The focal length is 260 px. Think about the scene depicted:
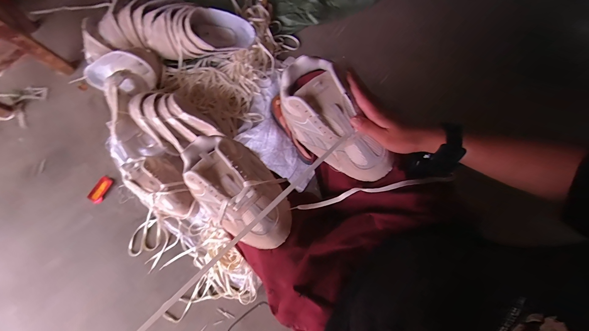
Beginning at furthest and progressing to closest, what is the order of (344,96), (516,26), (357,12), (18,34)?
(357,12) > (18,34) > (516,26) > (344,96)

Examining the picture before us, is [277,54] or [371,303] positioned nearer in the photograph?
[371,303]

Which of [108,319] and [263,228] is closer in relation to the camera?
[263,228]

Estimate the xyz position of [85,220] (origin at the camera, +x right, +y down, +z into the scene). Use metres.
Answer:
(-0.748, 0.196, 0.915)

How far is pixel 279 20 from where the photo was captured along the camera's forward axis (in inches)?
41.48

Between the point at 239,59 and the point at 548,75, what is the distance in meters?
1.10

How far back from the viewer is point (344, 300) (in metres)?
0.43

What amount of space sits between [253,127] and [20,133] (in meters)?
0.86

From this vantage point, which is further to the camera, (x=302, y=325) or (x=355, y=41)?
(x=355, y=41)

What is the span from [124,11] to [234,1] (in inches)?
15.65

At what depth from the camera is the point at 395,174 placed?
0.44 m

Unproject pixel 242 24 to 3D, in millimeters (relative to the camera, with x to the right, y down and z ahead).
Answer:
(-199, -538, 978)

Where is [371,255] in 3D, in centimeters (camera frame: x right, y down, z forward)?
(13.7, 16.1, 45.3)

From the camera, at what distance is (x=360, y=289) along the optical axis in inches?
17.37

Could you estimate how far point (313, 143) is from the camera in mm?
469

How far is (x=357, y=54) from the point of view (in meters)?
1.16

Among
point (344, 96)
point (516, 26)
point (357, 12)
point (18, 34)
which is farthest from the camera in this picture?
point (357, 12)

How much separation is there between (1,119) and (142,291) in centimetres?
83.9

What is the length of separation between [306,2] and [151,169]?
873mm

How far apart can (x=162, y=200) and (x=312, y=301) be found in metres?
0.65

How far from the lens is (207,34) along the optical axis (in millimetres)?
960

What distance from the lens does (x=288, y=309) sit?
439mm

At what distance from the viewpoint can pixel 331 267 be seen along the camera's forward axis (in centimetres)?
44.7
